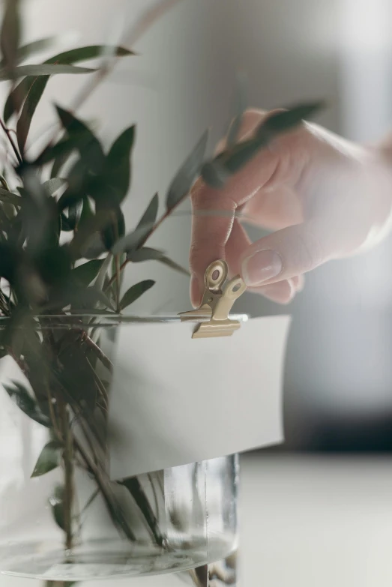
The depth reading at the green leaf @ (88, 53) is 364 millimetres.
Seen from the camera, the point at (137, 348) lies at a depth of 345 millimetres.
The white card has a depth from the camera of 362 millimetres.
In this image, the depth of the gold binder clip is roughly 361 millimetres.
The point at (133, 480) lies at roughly 348 millimetres from the camera.
